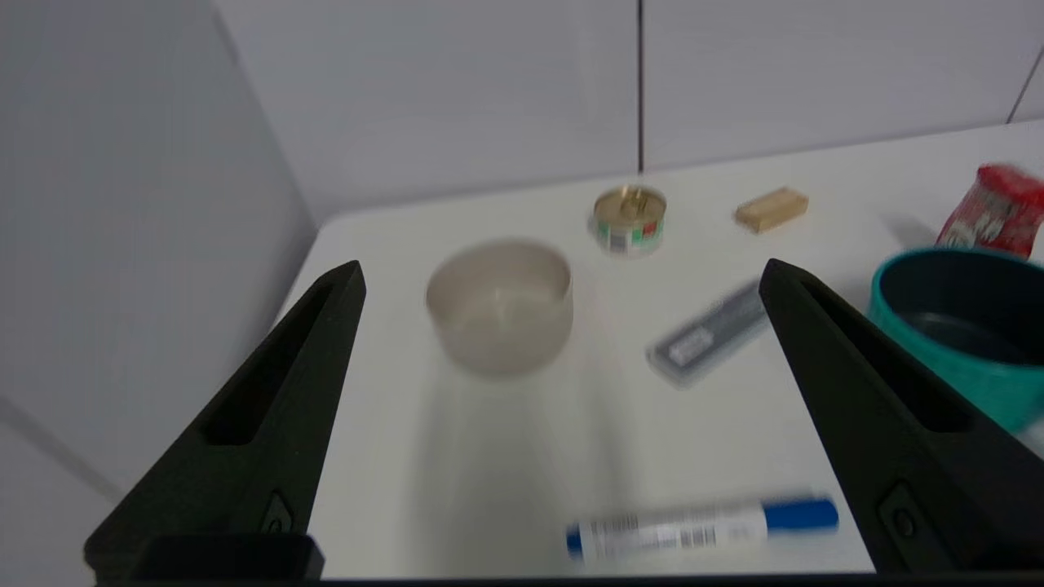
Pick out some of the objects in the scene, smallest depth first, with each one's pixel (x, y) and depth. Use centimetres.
blue and white marker: [619, 536], 28.6 cm
red snack bag: [1003, 209], 34.7 cm
teal bowl: [975, 318], 36.0 cm
beige bowl: [500, 307], 44.6 cm
small tin can: [628, 219], 47.6 cm
wooden block: [767, 212], 48.6 cm

